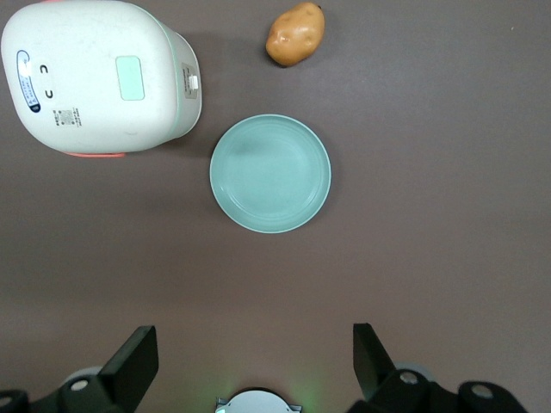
At what distance from the camera does the spot at pixel <503, 318> appear?
1) 262 mm
2) 628 mm
3) 169 mm
4) 405 mm
2
What's the camera-distance offset of the spot at pixel <255, 21> beyond the pale green panel @ <130, 77>?
1) 144 mm
2) 96 mm
3) 216 mm
4) 64 mm
1
Give an estimate of the distance between the spot at pixel <411, 40> and the pale green panel @ <130, 77>.
1) 253 mm
2) 640 mm
3) 402 mm
4) 1017 mm
3
For this photo, is the spot at pixel <470, 298> or the spot at pixel <236, 89> closer to the camera?
1) the spot at pixel <236, 89>
2) the spot at pixel <470, 298>
1
In three-dimensional space, how far apart are the spot at pixel <497, 230> and the spot at pixel <255, 21>?
1) 534 mm
2) 835 mm
3) 1307 mm
1
What distance is the spot at pixel <411, 40> from the camera at?
1) 495 mm
2) 250 mm
1
How far would I have to move to get from the spot at pixel <236, 89> to the spot at pixel <503, 318> in a straight line?
1) 646 mm
2) 338 mm
1
